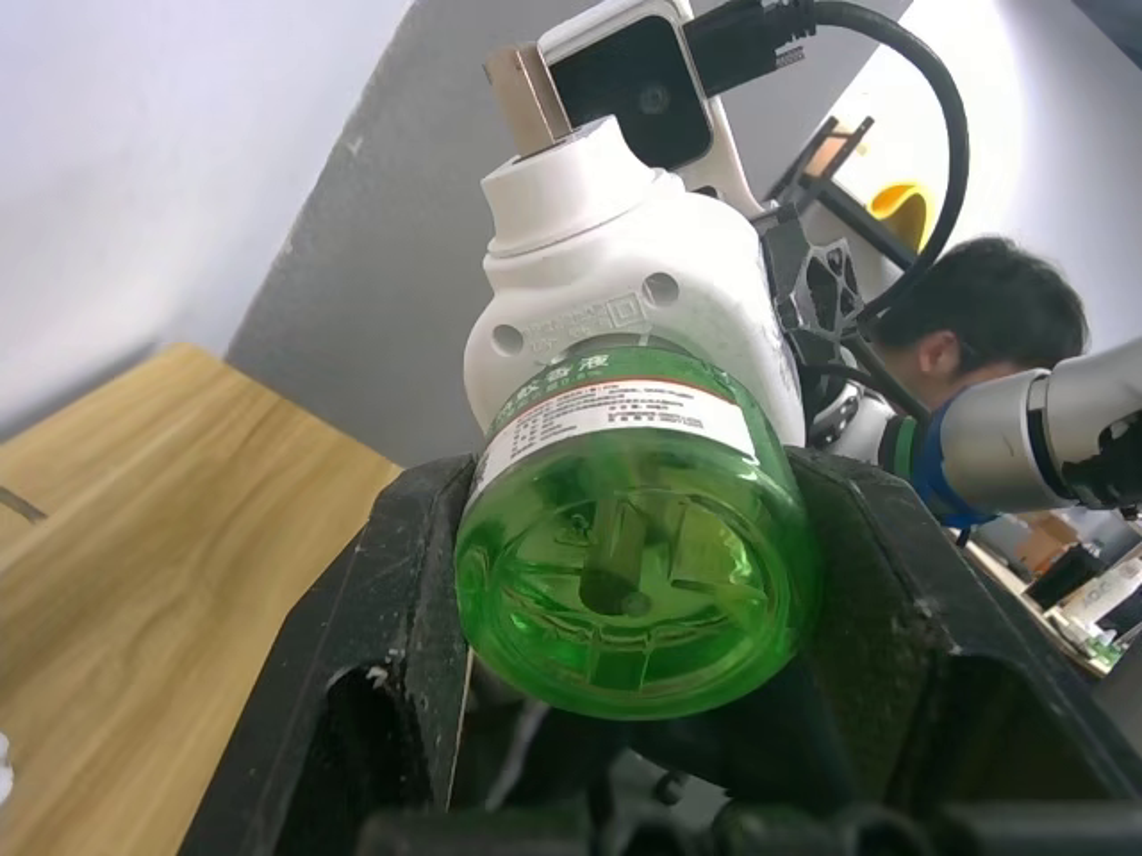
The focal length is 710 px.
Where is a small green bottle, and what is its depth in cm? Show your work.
Position in the image: (639, 569)
Endpoints: (459, 532), (810, 532)
Size in the image = 810 - 459 = 351 px
Actual size ≈ 3.9 cm
Depth = focal length * actual size / size in the image = 710 * 3.9 / 351 = 7.9 cm
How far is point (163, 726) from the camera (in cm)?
29.6
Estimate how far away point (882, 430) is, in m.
0.310
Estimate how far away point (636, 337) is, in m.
0.112
